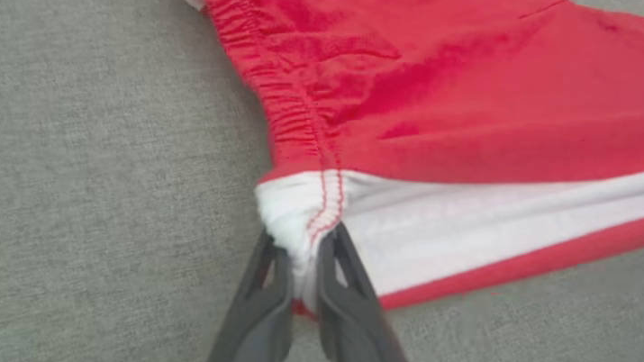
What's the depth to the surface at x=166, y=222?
Estimated at 165 millimetres.
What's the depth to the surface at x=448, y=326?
Estimated at 179 millimetres.
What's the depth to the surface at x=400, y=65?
Estimated at 202 millimetres.
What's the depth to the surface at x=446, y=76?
Estimated at 217 millimetres.
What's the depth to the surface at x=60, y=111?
Estimated at 173 millimetres.
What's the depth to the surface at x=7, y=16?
Estimated at 187 millimetres.
